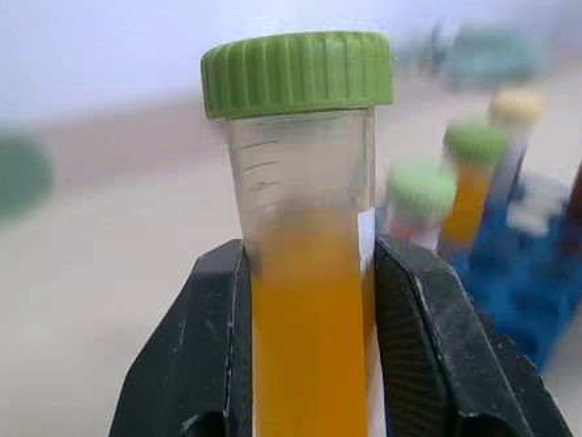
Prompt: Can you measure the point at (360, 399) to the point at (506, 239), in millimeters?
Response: Looks like 295 millimeters.

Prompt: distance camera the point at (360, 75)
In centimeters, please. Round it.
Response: Estimated at 8 centimeters.

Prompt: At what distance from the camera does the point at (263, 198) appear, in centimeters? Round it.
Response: 9 centimeters.

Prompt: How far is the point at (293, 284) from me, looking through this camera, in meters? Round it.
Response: Roughly 0.09 meters from the viewpoint.

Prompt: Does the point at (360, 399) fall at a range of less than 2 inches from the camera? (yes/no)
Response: no

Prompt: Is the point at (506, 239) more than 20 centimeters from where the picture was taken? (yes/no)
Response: yes

